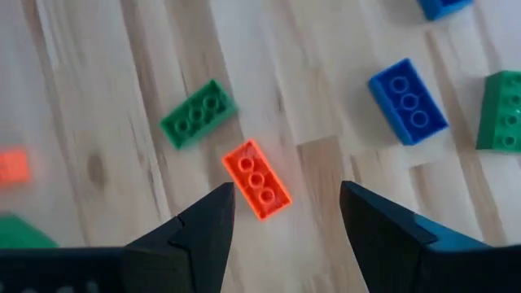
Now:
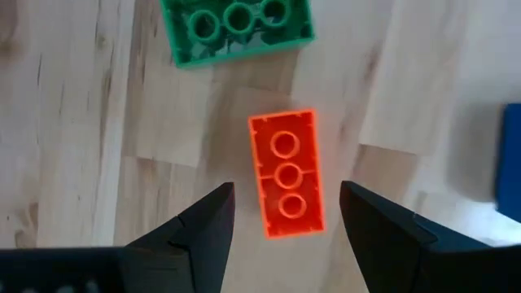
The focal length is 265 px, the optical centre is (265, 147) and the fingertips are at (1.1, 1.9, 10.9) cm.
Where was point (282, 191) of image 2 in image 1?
[257, 190]
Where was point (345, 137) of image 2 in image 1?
[285, 144]
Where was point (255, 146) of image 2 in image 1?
[232, 171]
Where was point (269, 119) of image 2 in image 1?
[232, 154]
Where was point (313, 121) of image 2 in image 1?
[254, 145]
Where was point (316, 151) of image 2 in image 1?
[263, 159]
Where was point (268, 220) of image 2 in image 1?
[257, 210]
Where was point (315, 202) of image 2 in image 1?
[278, 188]
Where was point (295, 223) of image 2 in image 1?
[272, 205]
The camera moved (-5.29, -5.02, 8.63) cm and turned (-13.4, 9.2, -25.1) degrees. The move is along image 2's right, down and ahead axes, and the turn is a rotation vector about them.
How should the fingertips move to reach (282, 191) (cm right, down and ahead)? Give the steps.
Same point in image 1: (257, 190)
Lens distortion: small
Corrected for the turn = (257, 190) rotated by (13.4, -9.2, 25.1) degrees = (211, 113)
Shift in y = 113 − 191 = -78 px
Pixels from centre = 113 − 147 = -34 px
Depth = (focal length × move down − pixels from centre × move ahead) / shift = (265 × (-5.02) − (-34) × 8.63) / (-78) = (-1330.3 − (-293.42)) / (-78) = -1036.88 / (-78) = 13.3 cm
Right of the camera = (x − centre x) × depth / focal length = (282 − 265) × 13.3 / 265 = 0.9 cm
Down from the camera = (y − centre y) × depth / focal length = (191 − 147) × 13.3 / 265 = 2.2 cm
Offset = (right, down, depth) − fingertips = (0.9, 2.2, 13.3) − (1.1, 1.9, 10.9) = (-0.2, 0.3, 2.4) cm
Between the fingers? no
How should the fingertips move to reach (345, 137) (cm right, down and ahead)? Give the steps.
Same point in image 1: (285, 144)
Lens distortion: small
Corrected for the turn = (285, 144) rotated by (13.4, -9.2, 25.1) degrees = (257, 82)
Shift in x = 257 − 345 = -88 px
Pixels from centre = 257 − 265 = -8 px
Depth = (focal length × move right − pixels from centre × move ahead) / shift = (265 × (-5.29) − (-8) × 8.63) / (-88) = (-1401.85 − (-69.04)) / (-88) = -1332.81 / (-88) = 15.1 cm
Right of the camera = (x − centre x) × depth / focal length = (345 − 265) × 15.1 / 265 = 4.6 cm
Down from the camera = (y − centre y) × depth / focal length = (137 − 147) × 15.1 / 265 = -0.6 cm
Offset = (right, down, depth) − fingertips = (4.6, -0.6, 15.1) − (1.1, 1.9, 10.9) = (3.5, -2.5, 4.2) cm
Between the fingers? no
